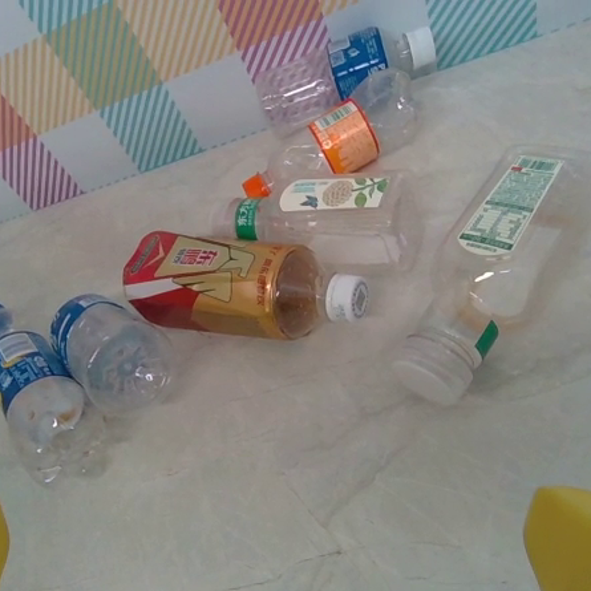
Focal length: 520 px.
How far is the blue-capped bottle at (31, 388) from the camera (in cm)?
36.5
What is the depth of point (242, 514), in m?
0.314
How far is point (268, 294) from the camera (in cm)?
33.1
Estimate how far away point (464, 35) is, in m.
0.479
